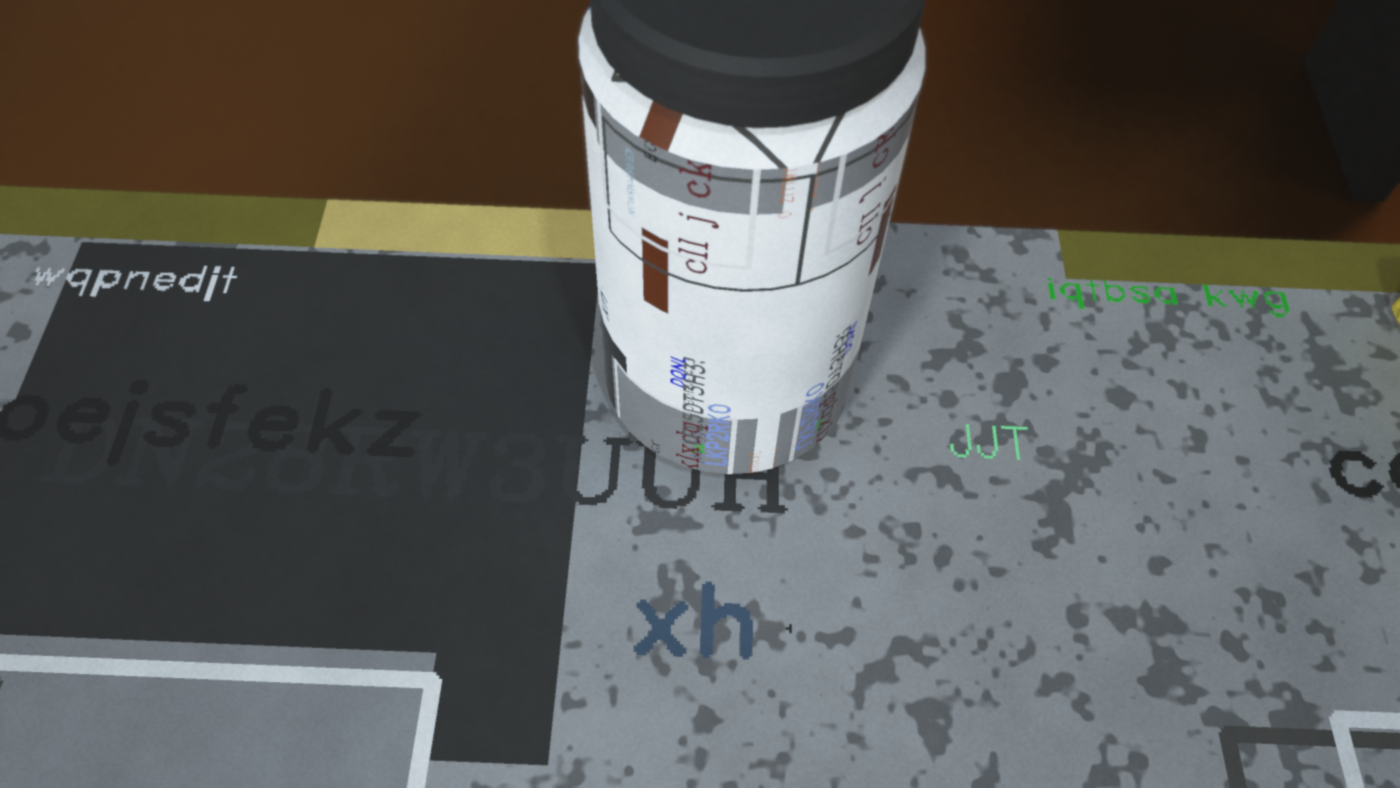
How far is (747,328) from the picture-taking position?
0.239 m

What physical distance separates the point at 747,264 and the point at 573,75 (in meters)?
1.211

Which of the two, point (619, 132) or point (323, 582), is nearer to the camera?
point (619, 132)

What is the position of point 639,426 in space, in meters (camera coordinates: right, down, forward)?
(-0.015, 0.008, 0.288)

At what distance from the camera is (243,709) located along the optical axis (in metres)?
0.260

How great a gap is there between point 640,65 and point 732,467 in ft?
0.386

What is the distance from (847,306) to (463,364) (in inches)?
4.48

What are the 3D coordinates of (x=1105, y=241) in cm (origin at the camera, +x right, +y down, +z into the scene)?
(11.7, -4.4, 34.1)

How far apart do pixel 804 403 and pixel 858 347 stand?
20 millimetres

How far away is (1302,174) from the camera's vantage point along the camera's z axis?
51.62 inches

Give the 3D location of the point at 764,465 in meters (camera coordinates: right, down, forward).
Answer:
(0.016, 0.017, 0.288)

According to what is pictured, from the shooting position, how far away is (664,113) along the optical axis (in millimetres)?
202

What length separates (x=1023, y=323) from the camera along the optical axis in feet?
1.062

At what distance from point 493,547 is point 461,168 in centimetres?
106.4

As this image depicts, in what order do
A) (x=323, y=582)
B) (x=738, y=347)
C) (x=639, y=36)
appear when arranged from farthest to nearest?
(x=323, y=582), (x=738, y=347), (x=639, y=36)

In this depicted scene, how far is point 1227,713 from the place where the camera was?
26.5 centimetres

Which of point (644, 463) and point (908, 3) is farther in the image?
point (644, 463)

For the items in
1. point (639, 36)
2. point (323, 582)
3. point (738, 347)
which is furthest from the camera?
point (323, 582)

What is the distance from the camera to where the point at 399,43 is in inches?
54.94

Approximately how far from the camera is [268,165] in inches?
50.53

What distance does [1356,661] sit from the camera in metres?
0.272

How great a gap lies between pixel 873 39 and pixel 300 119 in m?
1.253
